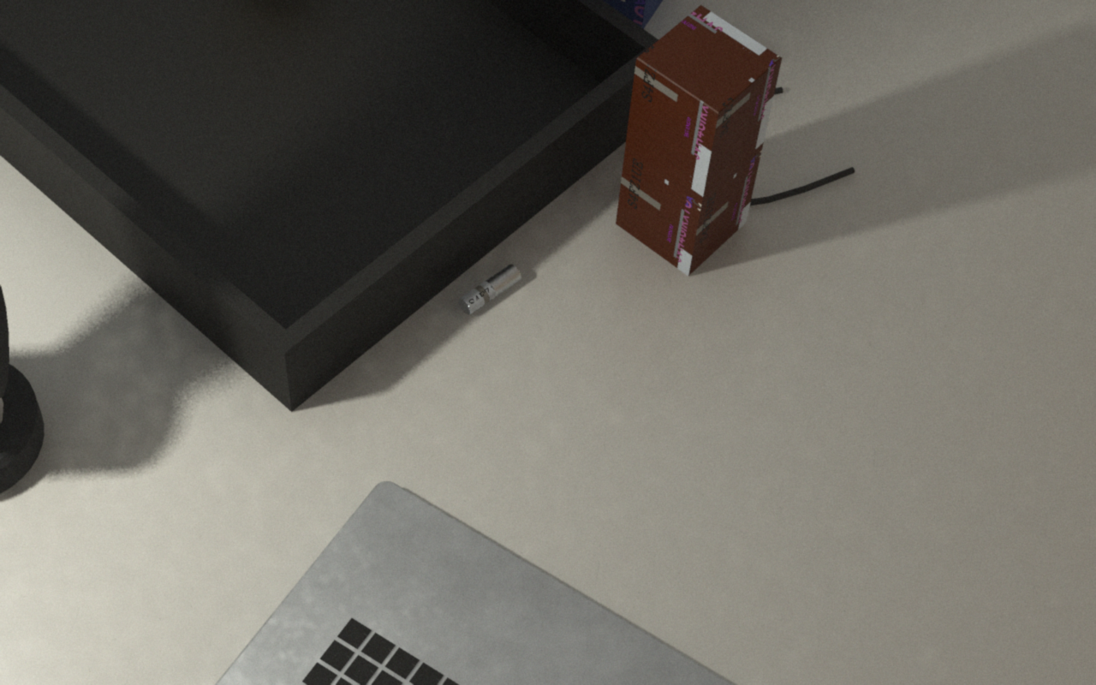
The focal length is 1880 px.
The estimated depth of point (22, 489) from the camera is one hundred twenty-nine centimetres.
Straight-line distance, the box @ (695, 138) to the battery @ (490, 288): twenty centimetres.
When point (332, 63) and the box @ (695, 138) are compared by distance to the camera, the closer is the box @ (695, 138).
The distance from the camera to the battery @ (490, 288) is one hundred thirty-nine centimetres.
For point (824, 163) versus point (275, 598), the deeper object is point (824, 163).
